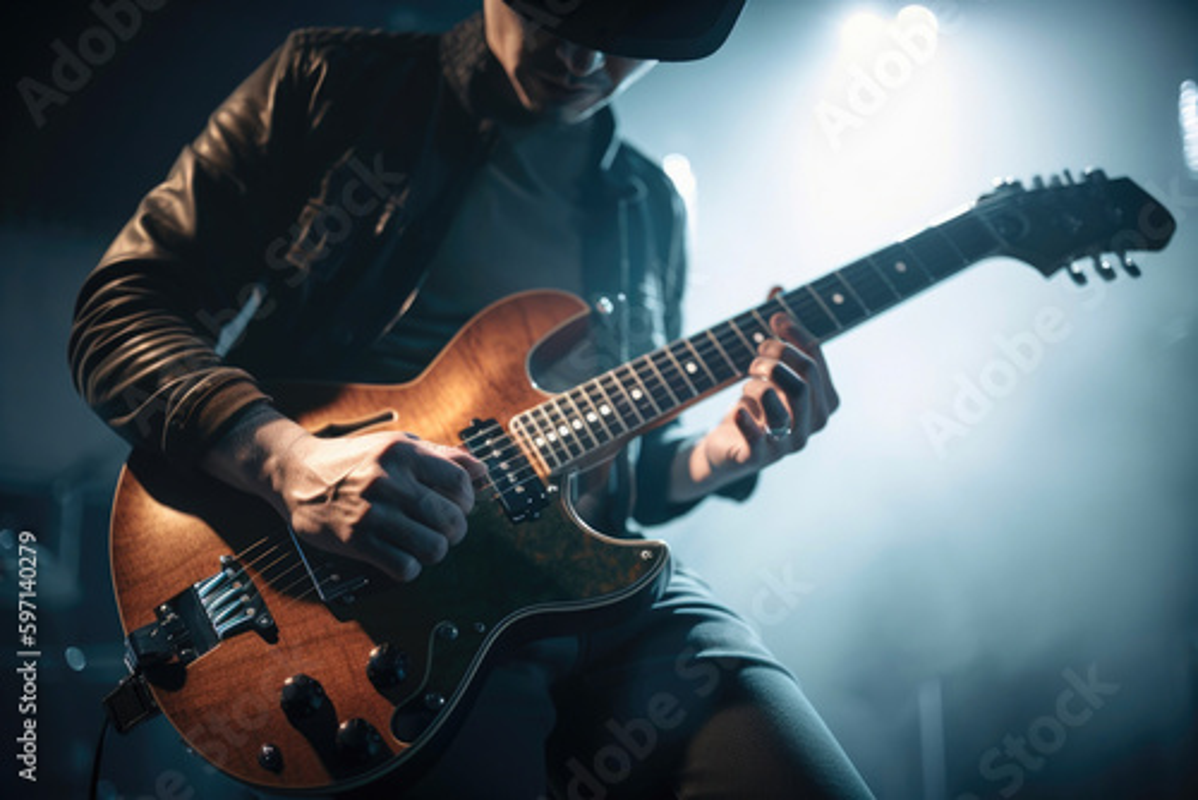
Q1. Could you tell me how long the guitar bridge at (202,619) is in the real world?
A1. Looks like 102mm.

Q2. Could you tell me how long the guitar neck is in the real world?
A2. Looks like 473mm.

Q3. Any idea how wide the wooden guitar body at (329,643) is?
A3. Something like 322mm.

